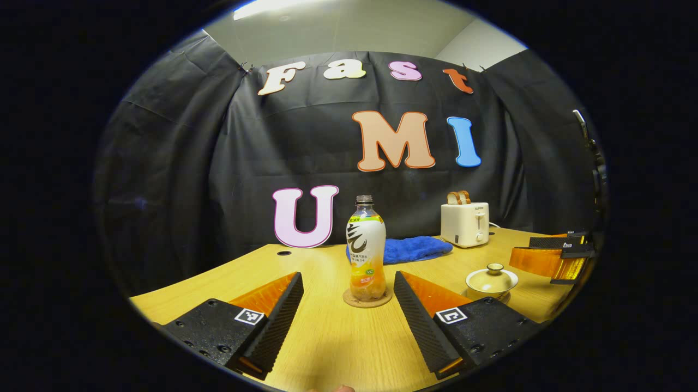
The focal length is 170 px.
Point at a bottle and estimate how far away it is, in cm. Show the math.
Pixel: (364, 226)
Edge pixels: (348, 248), (384, 248)
Span in the image = 384 − 348 = 36 px
True span ≈ 5.1 cm
Depth = focal length × true span / span in the image = 170 × 5.1 / 36 = 24.1 cm
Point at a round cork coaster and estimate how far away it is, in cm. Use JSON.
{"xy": [347, 297], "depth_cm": 26.3}
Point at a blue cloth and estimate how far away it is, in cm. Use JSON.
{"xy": [420, 248], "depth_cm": 45.3}
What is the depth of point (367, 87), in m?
0.701
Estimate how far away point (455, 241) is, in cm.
48.6
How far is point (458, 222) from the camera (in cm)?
47.6
